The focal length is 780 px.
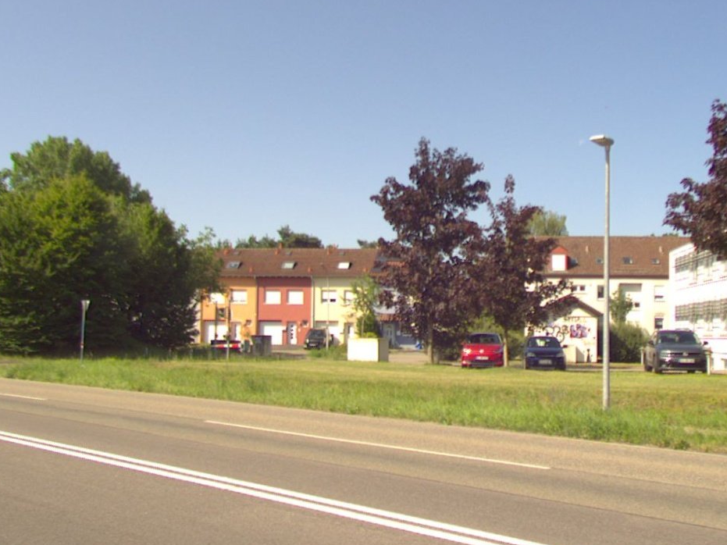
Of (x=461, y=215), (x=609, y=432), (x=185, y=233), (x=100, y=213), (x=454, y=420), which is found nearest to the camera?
(x=609, y=432)

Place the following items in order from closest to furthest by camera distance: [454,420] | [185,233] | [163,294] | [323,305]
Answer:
[454,420] < [163,294] < [185,233] < [323,305]

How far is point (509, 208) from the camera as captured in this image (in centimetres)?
3028

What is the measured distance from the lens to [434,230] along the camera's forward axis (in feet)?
115

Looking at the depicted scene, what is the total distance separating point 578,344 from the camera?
4243cm

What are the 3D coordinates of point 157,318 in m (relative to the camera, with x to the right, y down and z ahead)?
(-12.19, 2.71, 46.75)

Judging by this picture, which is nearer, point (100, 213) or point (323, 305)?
point (100, 213)

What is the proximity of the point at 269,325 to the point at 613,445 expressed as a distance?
214ft

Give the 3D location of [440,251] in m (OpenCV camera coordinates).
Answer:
(3.53, -0.91, 35.56)

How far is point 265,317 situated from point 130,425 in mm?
62467

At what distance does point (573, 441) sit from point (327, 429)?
12.5 feet

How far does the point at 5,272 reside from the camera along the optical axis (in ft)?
133

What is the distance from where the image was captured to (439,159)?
35.0 m

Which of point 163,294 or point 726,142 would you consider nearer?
point 726,142

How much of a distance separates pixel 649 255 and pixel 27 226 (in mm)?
54890

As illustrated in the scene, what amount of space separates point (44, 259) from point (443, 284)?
21157 mm

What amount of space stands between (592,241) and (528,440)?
224 feet

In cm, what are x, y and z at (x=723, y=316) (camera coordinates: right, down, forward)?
(1789, 214, 3794)

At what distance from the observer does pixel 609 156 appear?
15.4 m

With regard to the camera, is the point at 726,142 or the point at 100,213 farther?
the point at 100,213

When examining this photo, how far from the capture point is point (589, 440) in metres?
11.5

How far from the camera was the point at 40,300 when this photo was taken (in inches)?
1923

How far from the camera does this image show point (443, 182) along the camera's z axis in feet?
114
